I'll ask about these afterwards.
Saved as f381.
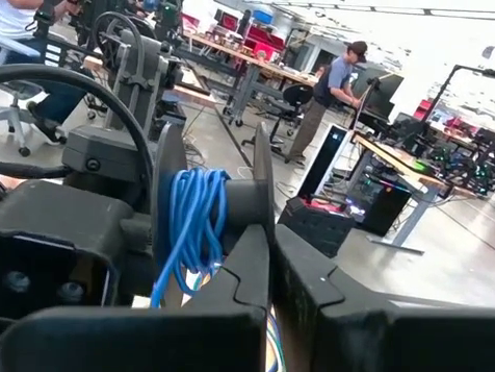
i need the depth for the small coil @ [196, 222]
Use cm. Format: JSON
{"result_cm": 12}
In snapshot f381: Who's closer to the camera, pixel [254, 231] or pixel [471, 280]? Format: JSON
{"result": "pixel [254, 231]"}
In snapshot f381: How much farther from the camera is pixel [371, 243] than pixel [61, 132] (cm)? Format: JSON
{"result_cm": 65}
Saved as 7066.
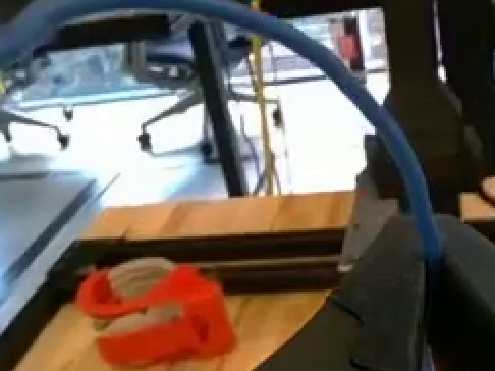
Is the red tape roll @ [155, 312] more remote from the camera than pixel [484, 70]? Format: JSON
{"result": false}
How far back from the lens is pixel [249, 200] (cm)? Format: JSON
{"result_cm": 79}
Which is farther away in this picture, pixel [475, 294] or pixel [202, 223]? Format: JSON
{"result": "pixel [202, 223]"}
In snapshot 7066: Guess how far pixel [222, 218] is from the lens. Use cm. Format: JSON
{"result_cm": 77}
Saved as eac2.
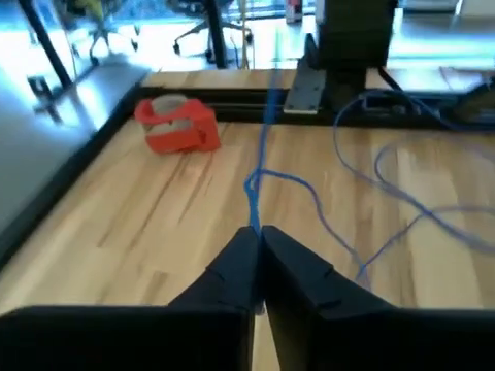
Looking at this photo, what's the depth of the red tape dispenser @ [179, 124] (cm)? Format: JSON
{"result_cm": 46}
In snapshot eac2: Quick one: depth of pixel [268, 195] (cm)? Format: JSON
{"result_cm": 42}
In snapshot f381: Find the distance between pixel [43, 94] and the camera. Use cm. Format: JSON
{"result_cm": 215}
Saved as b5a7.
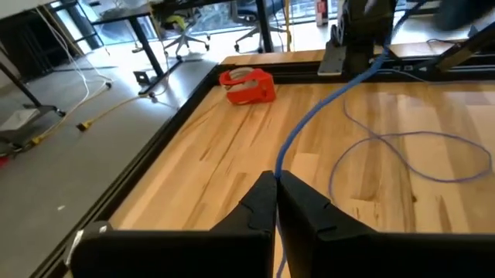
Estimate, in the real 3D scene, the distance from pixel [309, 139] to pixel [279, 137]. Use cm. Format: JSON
{"result_cm": 5}
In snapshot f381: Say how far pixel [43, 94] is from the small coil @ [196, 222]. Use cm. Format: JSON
{"result_cm": 252}
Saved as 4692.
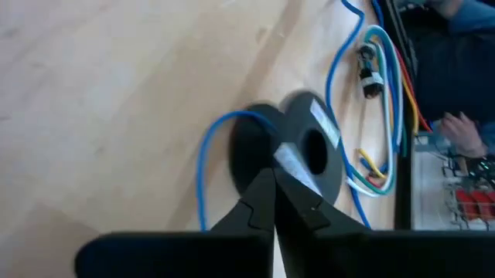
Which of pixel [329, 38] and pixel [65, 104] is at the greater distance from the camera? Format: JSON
{"result": "pixel [329, 38]"}
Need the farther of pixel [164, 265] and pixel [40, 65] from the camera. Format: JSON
{"result": "pixel [40, 65]"}
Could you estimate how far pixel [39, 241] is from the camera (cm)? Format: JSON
{"result_cm": 7}
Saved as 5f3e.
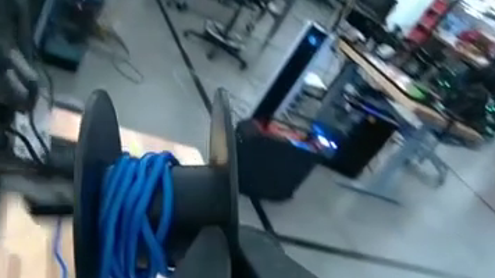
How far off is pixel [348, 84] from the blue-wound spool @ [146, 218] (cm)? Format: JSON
{"result_cm": 374}
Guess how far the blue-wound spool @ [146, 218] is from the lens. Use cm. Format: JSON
{"result_cm": 11}
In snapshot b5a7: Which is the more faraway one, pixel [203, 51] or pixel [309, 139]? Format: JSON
{"result": "pixel [203, 51]"}
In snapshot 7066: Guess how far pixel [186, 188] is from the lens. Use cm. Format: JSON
{"result_cm": 287}
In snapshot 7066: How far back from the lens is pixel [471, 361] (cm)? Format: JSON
{"result_cm": 7}
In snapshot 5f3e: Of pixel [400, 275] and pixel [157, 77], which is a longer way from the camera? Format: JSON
{"result": "pixel [157, 77]"}
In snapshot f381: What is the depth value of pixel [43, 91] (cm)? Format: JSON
{"result_cm": 212}
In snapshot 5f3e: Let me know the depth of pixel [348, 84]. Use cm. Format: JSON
{"result_cm": 373}
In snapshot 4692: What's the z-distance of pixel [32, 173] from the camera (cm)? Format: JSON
{"result_cm": 8}
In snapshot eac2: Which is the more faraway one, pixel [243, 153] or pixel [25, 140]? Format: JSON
{"result": "pixel [25, 140]"}
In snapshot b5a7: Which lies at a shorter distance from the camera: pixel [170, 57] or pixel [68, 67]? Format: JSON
{"result": "pixel [170, 57]"}
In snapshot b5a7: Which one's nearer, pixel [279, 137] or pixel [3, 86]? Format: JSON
{"result": "pixel [279, 137]"}
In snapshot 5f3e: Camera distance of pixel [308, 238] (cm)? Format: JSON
{"result_cm": 253}
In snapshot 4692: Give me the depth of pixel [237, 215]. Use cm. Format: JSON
{"result_cm": 6}
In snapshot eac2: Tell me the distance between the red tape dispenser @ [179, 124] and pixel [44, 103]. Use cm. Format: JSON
{"result_cm": 255}
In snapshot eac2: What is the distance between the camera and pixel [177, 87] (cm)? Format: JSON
{"result_cm": 61}
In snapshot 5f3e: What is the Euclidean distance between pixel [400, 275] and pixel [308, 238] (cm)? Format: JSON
{"result_cm": 66}
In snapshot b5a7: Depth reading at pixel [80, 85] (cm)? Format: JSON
{"result_cm": 340}
